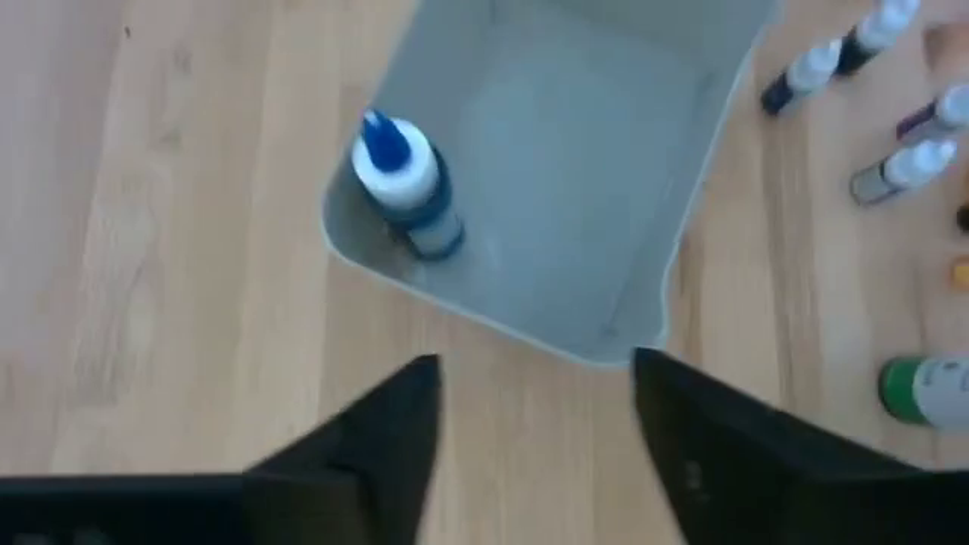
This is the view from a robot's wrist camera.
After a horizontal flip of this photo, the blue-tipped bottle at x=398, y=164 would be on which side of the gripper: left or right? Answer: Right
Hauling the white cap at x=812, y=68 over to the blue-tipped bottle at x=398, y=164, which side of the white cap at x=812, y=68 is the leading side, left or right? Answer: Left
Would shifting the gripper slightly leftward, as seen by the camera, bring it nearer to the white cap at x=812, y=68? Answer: No
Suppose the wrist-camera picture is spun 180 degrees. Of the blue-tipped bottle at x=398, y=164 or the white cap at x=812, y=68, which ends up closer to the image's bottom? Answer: The white cap
